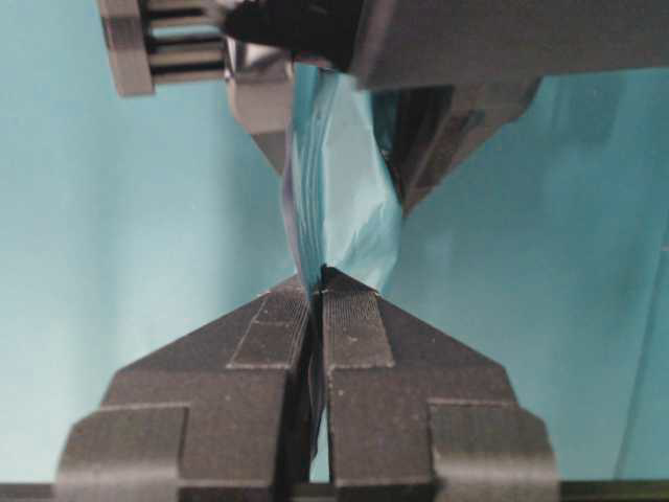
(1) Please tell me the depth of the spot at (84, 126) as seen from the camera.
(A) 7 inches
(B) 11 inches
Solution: (B)
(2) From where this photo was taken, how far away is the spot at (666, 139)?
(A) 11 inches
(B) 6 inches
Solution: (A)
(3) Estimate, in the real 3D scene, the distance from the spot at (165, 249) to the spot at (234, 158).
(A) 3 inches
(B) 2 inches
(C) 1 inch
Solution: (B)
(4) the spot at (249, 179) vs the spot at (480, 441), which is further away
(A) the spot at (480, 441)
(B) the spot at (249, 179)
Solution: (B)
